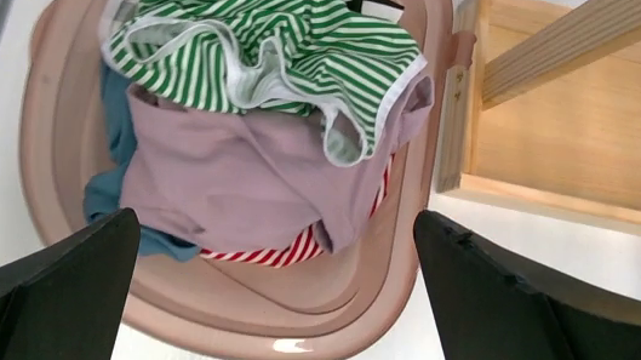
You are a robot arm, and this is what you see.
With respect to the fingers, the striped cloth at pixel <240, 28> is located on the left.
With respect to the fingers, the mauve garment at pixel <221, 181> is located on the left.
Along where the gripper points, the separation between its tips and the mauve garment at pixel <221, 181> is 15.2 cm.
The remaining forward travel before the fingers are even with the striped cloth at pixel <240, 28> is 25.6 cm.
